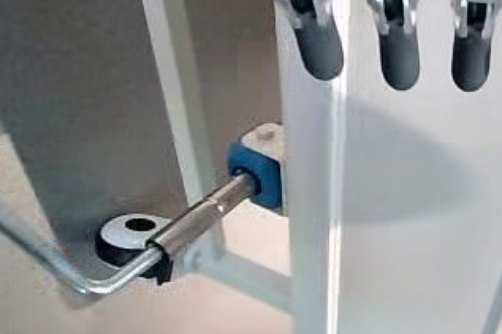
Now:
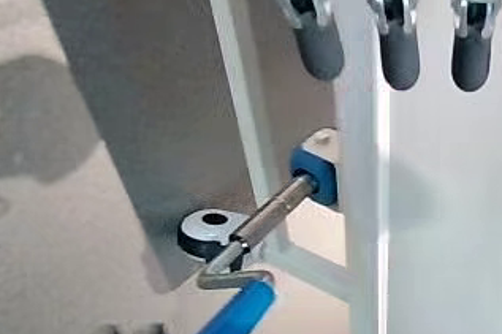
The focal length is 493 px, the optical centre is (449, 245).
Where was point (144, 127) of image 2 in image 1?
[58, 119]
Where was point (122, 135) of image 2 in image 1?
[31, 127]
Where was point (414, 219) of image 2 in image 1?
[371, 221]
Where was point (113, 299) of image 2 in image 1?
[16, 314]
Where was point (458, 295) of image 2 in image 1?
[419, 305]
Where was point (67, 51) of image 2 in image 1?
out of view
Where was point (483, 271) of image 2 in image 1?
[449, 279]
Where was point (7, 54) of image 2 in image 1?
out of view
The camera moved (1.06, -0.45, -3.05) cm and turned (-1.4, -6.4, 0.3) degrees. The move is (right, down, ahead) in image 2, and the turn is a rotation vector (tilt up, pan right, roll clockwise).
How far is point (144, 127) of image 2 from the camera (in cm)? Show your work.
Same point in image 1: (58, 119)
Lens distortion: small
Corrected for the turn = (58, 119) rotated by (1.4, 6.4, -0.3) degrees = (138, 118)
Shift in y = 118 - 127 = -9 px, too small to triangulate
Depth by eye ≈ 66.1 cm
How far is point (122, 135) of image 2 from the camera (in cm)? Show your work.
Same point in image 1: (31, 127)
Lens distortion: small
Corrected for the turn = (31, 127) rotated by (1.4, 6.4, -0.3) degrees = (115, 126)
Shift in y = 126 - 135 = -9 px, too small to triangulate
Depth by eye ≈ 64.0 cm
